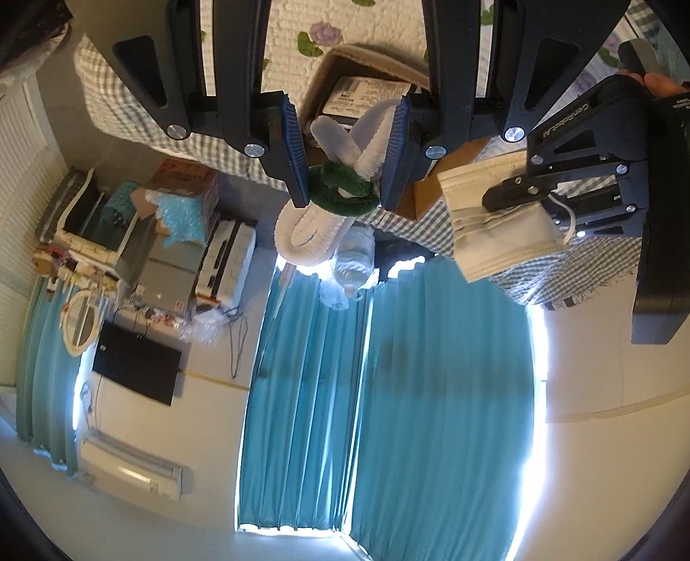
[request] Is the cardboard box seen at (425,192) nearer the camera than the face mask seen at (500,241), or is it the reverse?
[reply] the face mask
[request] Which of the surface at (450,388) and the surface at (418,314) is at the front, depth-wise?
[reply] the surface at (450,388)
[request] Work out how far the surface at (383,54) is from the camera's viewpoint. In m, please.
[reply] ~0.27 metres
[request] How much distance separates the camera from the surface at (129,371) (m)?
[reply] ~1.31 metres
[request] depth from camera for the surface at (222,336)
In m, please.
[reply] ~1.78 metres
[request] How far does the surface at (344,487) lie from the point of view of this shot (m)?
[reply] ~1.67 metres
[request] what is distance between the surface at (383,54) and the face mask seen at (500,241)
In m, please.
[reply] ~0.31 metres
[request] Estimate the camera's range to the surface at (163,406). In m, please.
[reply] ~1.38 metres
